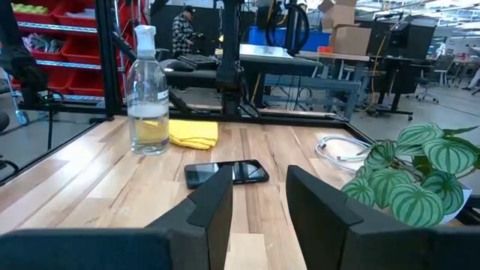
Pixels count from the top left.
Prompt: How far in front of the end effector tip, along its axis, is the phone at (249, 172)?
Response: Along where the gripper points, the separation between its tips and the phone at (249, 172) is 12.1 inches.

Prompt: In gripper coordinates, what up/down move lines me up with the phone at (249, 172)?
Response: The gripper's vertical error to the phone at (249, 172), expressed in its own frame, is 6.7 inches down.

